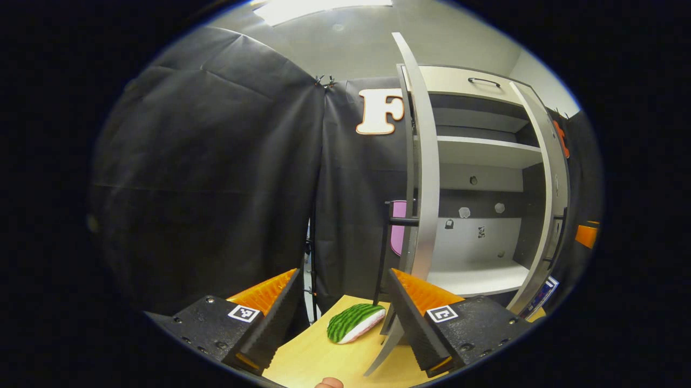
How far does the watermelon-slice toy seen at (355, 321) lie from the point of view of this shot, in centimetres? It's 47.2 centimetres away.
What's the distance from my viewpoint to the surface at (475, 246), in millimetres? I'd say 498 millimetres.
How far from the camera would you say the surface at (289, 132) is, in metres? 0.524 metres or so.
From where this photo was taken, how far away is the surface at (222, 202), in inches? That's 13.3 inches.
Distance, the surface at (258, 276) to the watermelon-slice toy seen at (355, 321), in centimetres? They're about 39.0 centimetres apart.
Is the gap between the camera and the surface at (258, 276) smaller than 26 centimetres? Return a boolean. False
